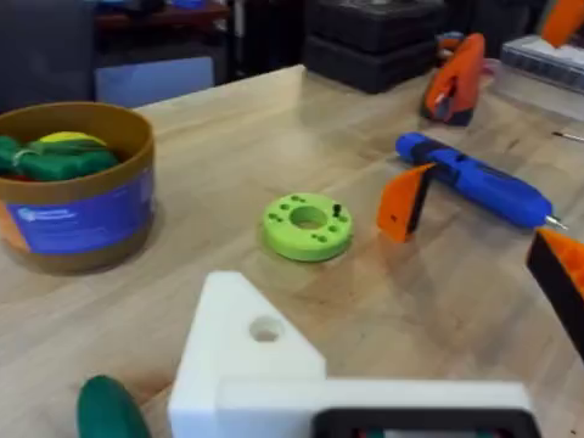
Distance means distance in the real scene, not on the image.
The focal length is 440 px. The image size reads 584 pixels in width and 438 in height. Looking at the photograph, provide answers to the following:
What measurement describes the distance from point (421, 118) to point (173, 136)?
1.234 feet

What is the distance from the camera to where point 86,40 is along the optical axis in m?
1.080

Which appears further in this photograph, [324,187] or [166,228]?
[324,187]

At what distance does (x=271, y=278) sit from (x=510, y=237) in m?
0.264

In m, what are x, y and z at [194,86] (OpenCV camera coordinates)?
(-0.333, -0.452, 1.550)

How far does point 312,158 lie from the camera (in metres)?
0.570

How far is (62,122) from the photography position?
16.81 inches

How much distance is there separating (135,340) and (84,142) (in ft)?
0.564

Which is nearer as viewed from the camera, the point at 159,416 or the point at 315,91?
the point at 159,416

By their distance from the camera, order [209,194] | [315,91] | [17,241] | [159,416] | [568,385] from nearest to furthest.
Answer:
[159,416], [568,385], [17,241], [209,194], [315,91]

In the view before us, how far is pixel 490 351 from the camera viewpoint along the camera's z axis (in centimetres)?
34.4

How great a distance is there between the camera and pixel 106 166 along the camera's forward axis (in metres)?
0.374

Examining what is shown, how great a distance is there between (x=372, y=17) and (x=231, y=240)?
466 millimetres

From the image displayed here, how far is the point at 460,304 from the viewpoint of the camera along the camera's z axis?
382mm

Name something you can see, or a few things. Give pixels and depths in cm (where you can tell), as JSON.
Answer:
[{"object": "dark green vegetable", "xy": [110, 408], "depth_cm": 26.5}, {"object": "grey box", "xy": [571, 66], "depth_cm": 70.4}, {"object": "bare white holder", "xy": [243, 354]}, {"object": "lime-green disc", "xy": [305, 228], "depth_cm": 45.1}, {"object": "blue screwdriver", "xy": [473, 183], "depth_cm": 48.8}, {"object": "blue bucket", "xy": [61, 187], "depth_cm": 32.5}]

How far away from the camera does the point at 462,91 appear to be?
63.9 centimetres

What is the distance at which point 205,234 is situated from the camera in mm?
440

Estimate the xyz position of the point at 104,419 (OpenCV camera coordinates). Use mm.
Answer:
(-106, 114, 259)
